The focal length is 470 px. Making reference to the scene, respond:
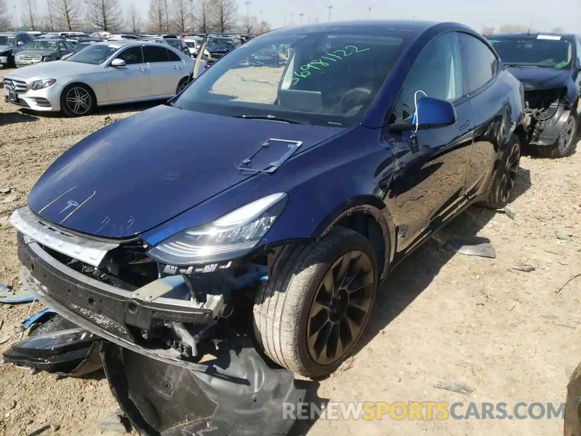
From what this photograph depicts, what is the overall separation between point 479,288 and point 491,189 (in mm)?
1349

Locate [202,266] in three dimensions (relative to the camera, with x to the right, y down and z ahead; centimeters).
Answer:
(-34, 19, 184)

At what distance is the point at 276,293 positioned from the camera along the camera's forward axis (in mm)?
2125

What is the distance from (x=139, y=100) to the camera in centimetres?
1055

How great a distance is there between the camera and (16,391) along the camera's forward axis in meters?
2.47

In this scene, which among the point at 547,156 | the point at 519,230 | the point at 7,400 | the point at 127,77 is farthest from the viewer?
the point at 127,77

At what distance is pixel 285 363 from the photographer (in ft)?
7.41

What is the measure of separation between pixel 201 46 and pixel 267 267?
242 centimetres

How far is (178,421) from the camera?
7.23 feet

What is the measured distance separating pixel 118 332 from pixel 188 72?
34.4 feet

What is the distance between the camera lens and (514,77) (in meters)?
4.66

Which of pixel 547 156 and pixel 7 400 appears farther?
pixel 547 156

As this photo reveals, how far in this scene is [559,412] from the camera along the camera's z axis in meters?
2.37

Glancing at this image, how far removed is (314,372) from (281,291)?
21.5 inches

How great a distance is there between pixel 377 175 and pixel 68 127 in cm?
742

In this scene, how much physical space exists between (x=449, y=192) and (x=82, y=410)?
8.67 feet

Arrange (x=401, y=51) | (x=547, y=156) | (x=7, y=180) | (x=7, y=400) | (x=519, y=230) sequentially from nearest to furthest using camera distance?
(x=7, y=400) → (x=401, y=51) → (x=519, y=230) → (x=7, y=180) → (x=547, y=156)

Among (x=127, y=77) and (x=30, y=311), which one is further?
(x=127, y=77)

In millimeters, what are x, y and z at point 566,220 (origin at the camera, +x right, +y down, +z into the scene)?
(2705, 29, 4641)

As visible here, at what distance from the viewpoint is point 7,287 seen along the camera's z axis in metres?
3.30

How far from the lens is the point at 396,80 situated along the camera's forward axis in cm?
271

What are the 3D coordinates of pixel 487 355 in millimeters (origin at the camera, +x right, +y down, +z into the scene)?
(1143, 797, 2752)

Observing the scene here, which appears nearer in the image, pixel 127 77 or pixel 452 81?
pixel 452 81
